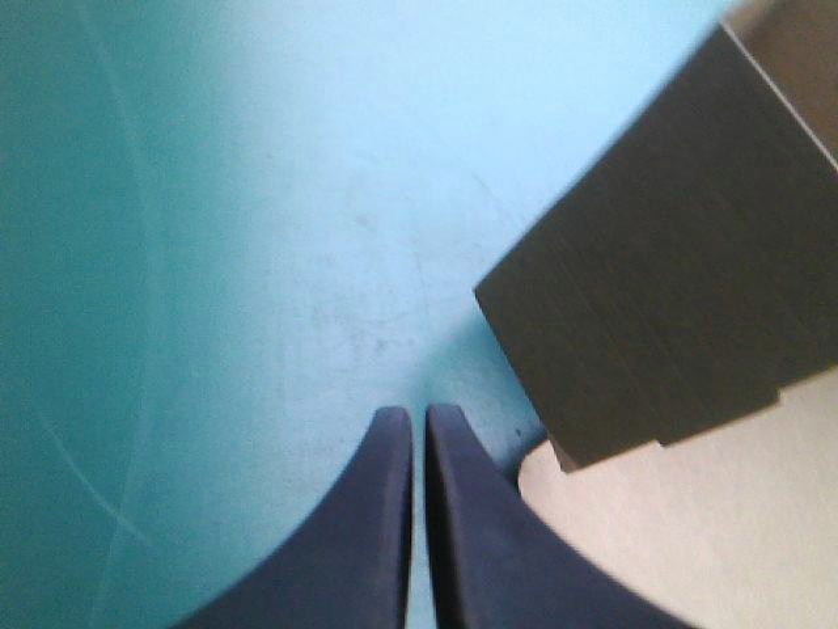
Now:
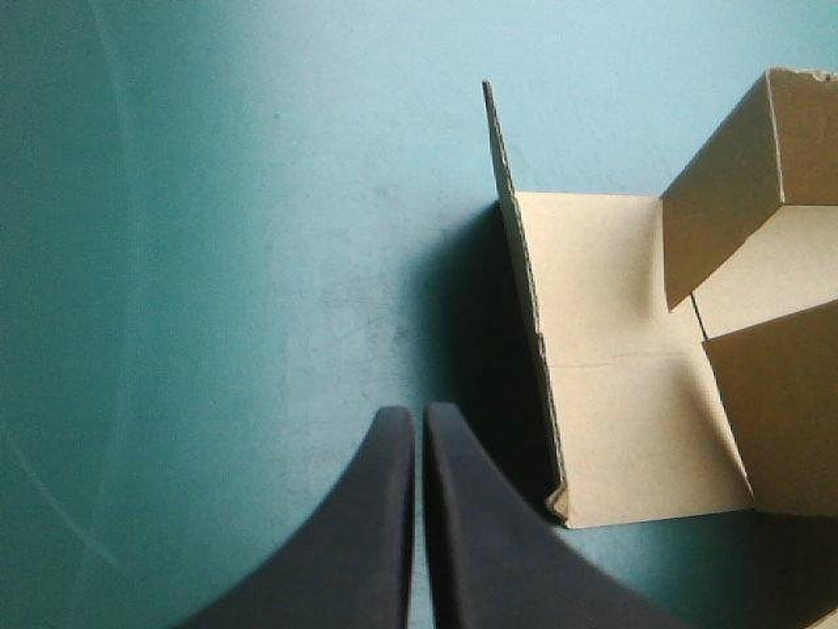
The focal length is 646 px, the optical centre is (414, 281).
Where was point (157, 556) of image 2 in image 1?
[177, 532]
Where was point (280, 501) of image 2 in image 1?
[280, 486]
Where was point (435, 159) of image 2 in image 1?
[409, 191]
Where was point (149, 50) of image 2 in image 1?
[160, 98]
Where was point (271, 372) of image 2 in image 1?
[270, 378]
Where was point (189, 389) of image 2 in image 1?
[200, 393]
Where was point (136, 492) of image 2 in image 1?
[159, 479]
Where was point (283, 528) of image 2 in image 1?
[282, 509]
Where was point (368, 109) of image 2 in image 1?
[351, 148]
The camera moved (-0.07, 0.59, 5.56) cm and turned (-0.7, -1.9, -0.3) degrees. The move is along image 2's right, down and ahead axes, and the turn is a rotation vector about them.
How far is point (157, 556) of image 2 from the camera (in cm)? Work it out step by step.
In image 1: (177, 532)
Lens distortion: small
Without the rotation = (177, 532) rotated by (0.7, 1.9, 0.3) degrees = (201, 519)
Disparity in x = 201 − 157 = 44 px
Pixels from centre = 201 − 414 = -213 px
Depth = (focal length × move right − pixels from centre × move ahead) / disparity = (646 × (-0.07) − (-213) × 5.56) / 44 = (-45.22 − (-1184.28)) / 44 = 1139.06 / 44 = 25.9 cm
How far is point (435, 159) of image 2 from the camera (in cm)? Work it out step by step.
In image 1: (409, 191)
Lens distortion: small
Without the rotation = (409, 191) rotated by (0.7, 1.9, 0.3) degrees = (431, 183)
Disparity in y = 183 − 159 = 24 px
Pixels from centre = 183 − 281 = -98 px
Depth = (focal length × move down − pixels from centre × move ahead) / disparity = (646 × 0.59 − (-98) × 5.56) / 24 = (381.14 − (-544.88)) / 24 = 926.02 / 24 = 38.6 cm
